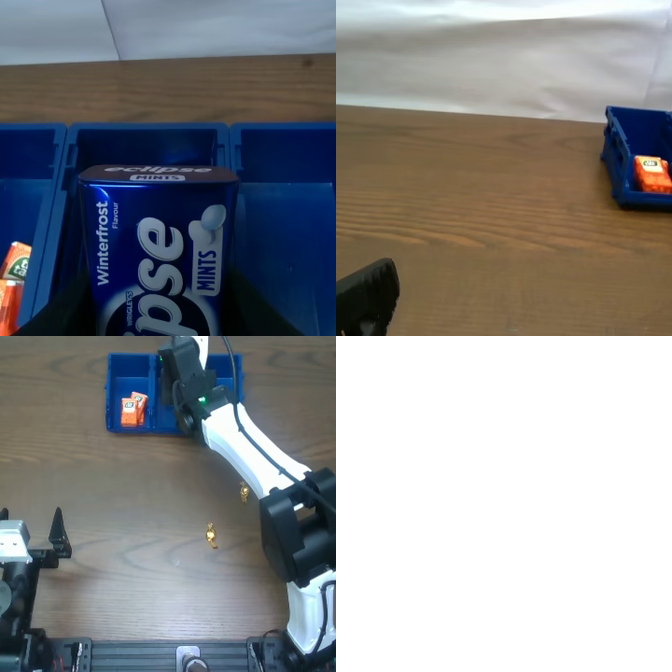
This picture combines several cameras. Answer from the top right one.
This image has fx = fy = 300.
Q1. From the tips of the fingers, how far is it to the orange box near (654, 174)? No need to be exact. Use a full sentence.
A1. From the end effector fingertips to the orange box near (654, 174) it is 13 in.

